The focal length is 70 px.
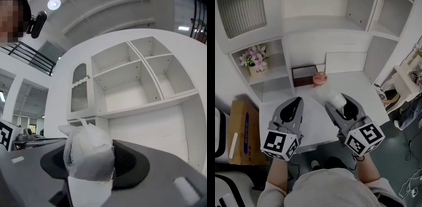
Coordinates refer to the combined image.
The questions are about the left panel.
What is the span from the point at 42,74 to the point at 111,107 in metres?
2.193

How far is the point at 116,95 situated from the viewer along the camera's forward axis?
0.671 meters

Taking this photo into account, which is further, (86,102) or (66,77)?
(66,77)

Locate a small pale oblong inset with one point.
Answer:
(184, 188)

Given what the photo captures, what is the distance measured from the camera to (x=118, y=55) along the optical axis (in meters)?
0.654

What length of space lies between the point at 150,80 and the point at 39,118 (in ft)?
24.636

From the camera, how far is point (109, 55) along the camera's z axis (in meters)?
0.639

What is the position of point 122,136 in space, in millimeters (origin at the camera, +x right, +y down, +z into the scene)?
(171, 286, 538)

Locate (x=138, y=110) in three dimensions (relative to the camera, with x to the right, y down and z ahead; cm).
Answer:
(21.9, 4.5, 40.2)

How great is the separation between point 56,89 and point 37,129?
246.52 inches

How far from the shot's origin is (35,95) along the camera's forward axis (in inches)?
72.46

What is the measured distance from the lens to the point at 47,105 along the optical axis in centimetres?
132.8

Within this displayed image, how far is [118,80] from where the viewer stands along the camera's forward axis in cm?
59.7

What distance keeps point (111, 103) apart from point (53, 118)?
1.128 meters

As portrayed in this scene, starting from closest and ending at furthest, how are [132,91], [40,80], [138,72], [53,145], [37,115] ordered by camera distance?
[53,145] < [138,72] < [132,91] < [40,80] < [37,115]

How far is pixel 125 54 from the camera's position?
640 millimetres

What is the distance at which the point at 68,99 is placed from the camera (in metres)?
0.566

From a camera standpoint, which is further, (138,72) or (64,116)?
(64,116)
